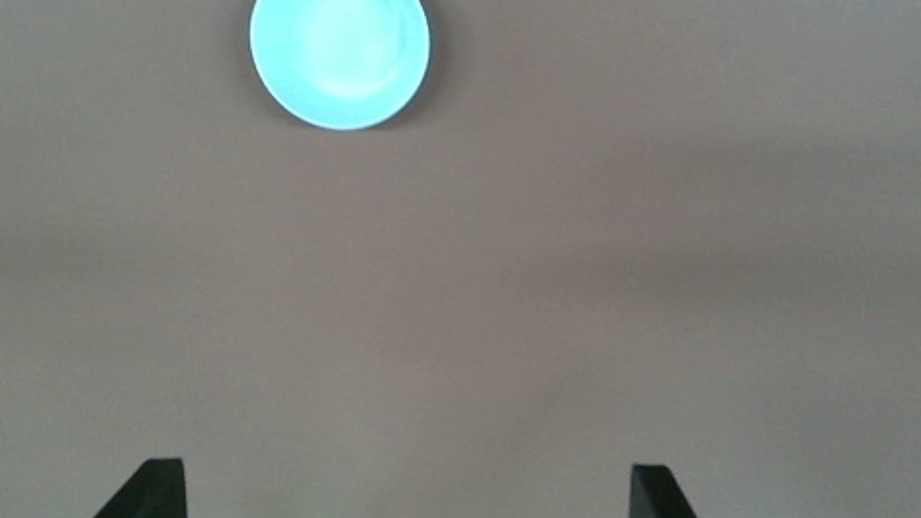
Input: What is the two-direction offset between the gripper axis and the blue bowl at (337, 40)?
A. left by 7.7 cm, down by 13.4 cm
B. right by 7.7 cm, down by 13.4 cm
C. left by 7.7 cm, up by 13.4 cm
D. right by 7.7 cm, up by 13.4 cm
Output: C. left by 7.7 cm, up by 13.4 cm
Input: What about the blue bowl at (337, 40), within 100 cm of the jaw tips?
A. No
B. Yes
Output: B. Yes
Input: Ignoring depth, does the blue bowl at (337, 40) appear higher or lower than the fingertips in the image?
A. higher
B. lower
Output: A. higher
